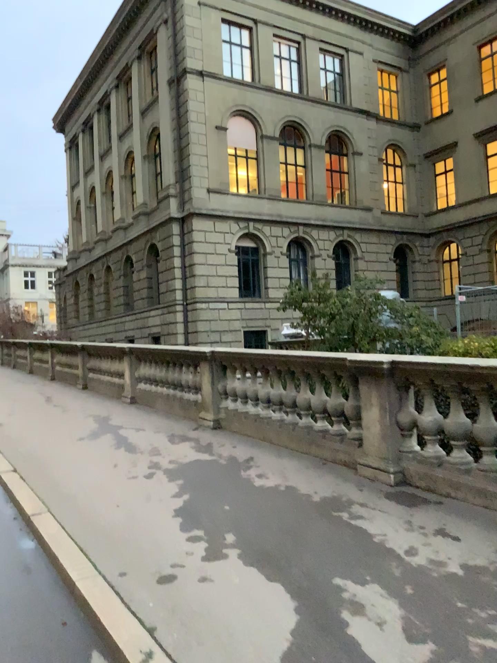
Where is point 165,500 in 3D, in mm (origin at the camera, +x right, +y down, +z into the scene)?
(-654, 1405, 4418)

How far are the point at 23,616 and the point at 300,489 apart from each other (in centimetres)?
229

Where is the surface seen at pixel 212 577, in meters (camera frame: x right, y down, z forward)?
(-0.20, 1.42, 3.10)

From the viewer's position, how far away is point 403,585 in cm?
290

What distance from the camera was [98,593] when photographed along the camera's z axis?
2.99 m

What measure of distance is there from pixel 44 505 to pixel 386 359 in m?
3.07

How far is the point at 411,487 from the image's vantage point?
4414mm

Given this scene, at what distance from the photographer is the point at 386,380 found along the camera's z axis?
4.72 metres

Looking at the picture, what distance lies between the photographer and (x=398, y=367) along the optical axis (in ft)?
15.1

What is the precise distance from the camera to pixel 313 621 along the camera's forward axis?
2615mm

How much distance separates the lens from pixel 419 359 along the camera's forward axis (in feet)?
14.5

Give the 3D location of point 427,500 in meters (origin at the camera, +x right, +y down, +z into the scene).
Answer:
(1.35, 1.32, 4.14)

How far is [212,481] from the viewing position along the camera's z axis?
4816mm

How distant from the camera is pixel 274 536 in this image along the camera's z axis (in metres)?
3.62

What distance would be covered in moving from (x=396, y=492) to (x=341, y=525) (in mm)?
811

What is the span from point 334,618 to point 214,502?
5.90 ft
